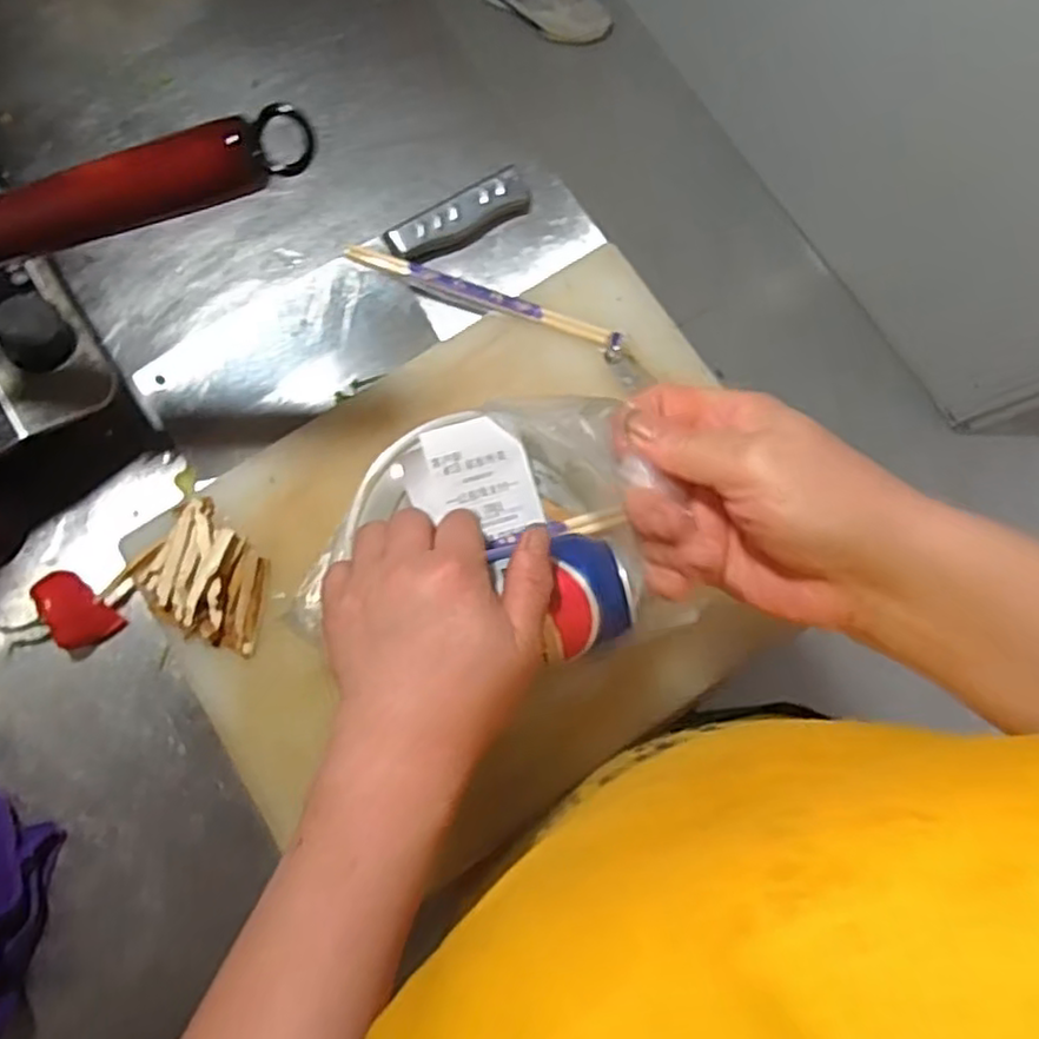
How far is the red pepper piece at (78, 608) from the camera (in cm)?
49.9
